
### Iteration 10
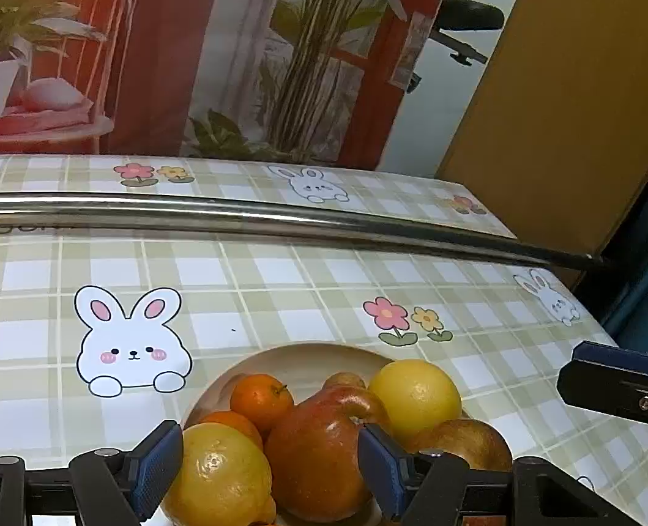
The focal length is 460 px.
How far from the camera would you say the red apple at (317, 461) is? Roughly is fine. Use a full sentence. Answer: The depth at the red apple at (317, 461) is 17 cm.
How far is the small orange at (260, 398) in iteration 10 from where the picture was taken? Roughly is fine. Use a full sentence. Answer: The estimated depth of the small orange at (260, 398) in iteration 10 from the camera is 21 cm.

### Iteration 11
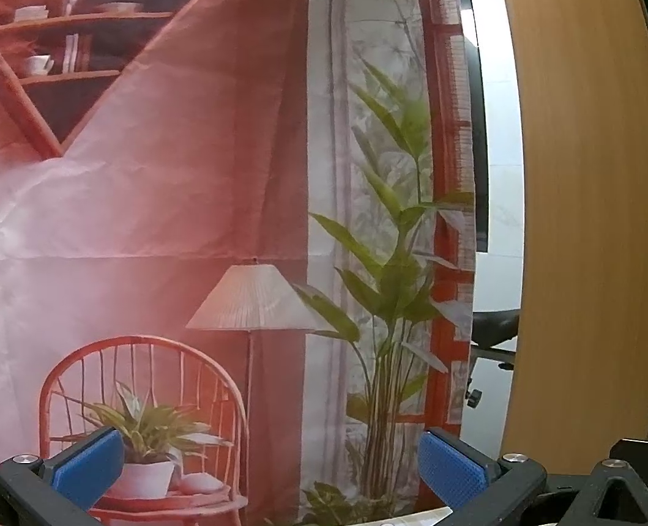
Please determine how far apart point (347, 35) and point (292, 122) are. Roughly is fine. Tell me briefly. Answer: The distance of point (347, 35) from point (292, 122) is about 23 cm.
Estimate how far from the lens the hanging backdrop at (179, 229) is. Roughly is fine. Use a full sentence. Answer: The hanging backdrop at (179, 229) is at a depth of 74 cm.
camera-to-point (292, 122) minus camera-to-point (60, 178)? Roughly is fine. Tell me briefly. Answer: Depth-wise, point (292, 122) exceeds point (60, 178) by 13 cm.
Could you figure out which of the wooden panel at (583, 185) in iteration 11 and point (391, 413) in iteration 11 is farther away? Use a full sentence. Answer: Of the wooden panel at (583, 185) in iteration 11 and point (391, 413) in iteration 11, the camera is farther from point (391, 413) in iteration 11.
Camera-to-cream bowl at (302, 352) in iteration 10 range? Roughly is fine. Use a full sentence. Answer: The photo places the cream bowl at (302, 352) in iteration 10 at a depth of 26 cm.
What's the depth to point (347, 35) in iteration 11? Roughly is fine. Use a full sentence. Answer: Seen from the camera, point (347, 35) in iteration 11 lies at a depth of 83 cm.
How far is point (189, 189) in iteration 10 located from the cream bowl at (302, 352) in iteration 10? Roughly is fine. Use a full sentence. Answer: As the crow flies, point (189, 189) in iteration 10 to the cream bowl at (302, 352) in iteration 10 is 22 cm.
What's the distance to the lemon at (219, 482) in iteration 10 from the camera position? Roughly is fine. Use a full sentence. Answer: From the lens, the lemon at (219, 482) in iteration 10 is about 14 cm away.
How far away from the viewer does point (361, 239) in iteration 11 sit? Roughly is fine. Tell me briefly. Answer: Point (361, 239) in iteration 11 is at a depth of 85 cm.
